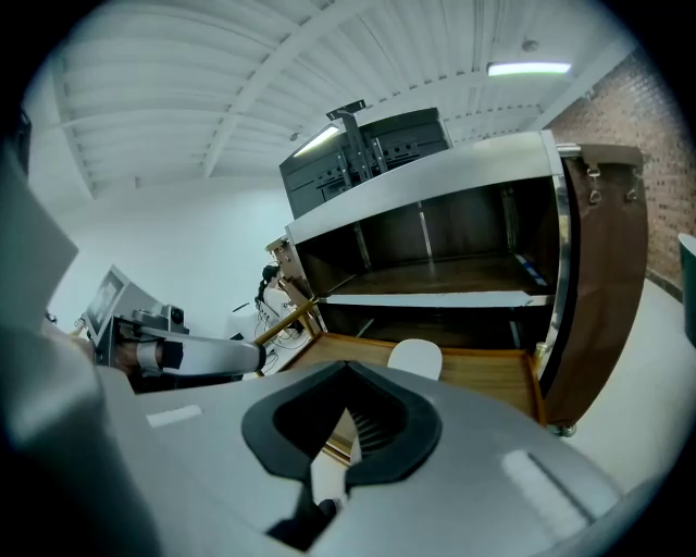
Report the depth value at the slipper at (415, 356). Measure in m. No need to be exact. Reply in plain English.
Depth: 0.3 m.
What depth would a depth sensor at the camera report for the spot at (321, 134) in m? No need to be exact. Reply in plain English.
Estimated at 1.9 m.
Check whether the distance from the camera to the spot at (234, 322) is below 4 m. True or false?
true
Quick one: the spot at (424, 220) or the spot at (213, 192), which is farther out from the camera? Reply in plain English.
The spot at (213, 192) is more distant.
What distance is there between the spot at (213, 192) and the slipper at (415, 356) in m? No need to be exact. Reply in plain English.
~3.5 m
